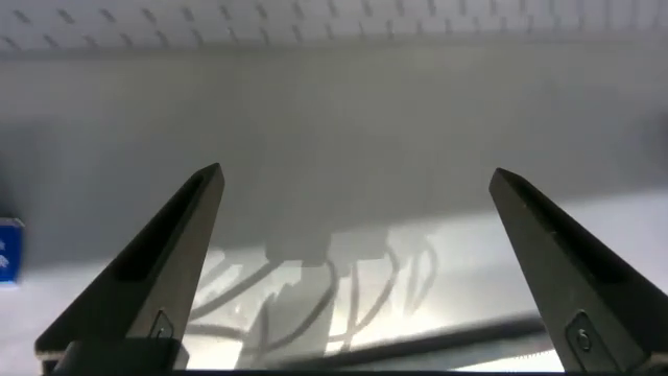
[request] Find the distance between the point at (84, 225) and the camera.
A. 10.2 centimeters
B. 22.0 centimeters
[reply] B.
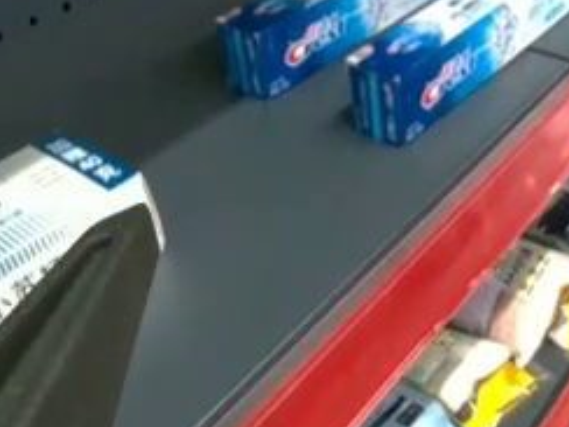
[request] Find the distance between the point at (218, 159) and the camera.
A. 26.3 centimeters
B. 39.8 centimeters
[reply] B.
